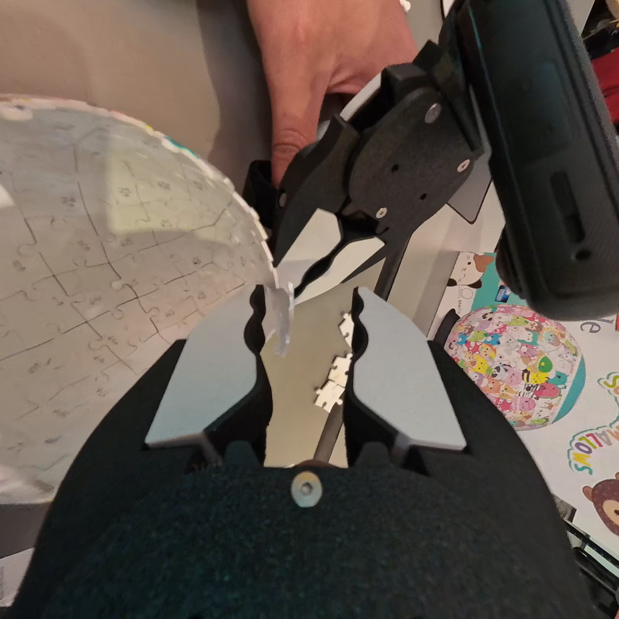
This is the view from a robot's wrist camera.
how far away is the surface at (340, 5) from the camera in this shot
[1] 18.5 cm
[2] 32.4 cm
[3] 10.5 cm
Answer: [3]
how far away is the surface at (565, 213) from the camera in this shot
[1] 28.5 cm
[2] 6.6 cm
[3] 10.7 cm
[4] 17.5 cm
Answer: [2]
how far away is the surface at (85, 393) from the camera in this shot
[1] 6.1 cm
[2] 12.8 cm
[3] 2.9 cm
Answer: [2]
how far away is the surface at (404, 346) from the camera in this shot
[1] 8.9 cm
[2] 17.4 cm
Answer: [1]
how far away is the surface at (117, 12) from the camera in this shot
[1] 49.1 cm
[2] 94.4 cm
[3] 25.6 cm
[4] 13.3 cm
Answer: [4]
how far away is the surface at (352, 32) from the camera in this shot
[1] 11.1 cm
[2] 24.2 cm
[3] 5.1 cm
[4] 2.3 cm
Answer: [1]
